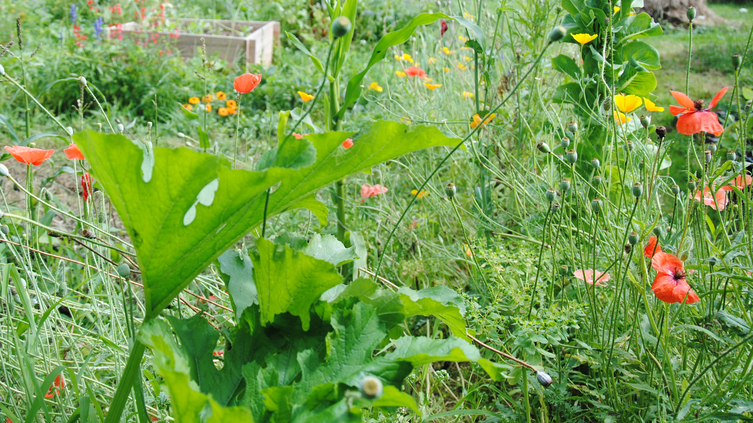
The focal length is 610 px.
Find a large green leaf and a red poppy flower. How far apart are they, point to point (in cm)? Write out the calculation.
Large green leaf: at (221, 194), depth ≈ 58.1 cm
Red poppy flower: at (696, 114), depth ≈ 74.8 cm
Gap across the image ≈ 56.3 cm
Depth gap = 74.8 - 58.1 = 16.7 cm
Total distance = sqrt(gap across the image^2 + depth gap^2) = sqrt(56.3^2 + 16.7^2) = 58.7 cm
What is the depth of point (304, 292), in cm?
62.0
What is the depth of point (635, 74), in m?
0.976
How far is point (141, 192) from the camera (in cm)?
58.1
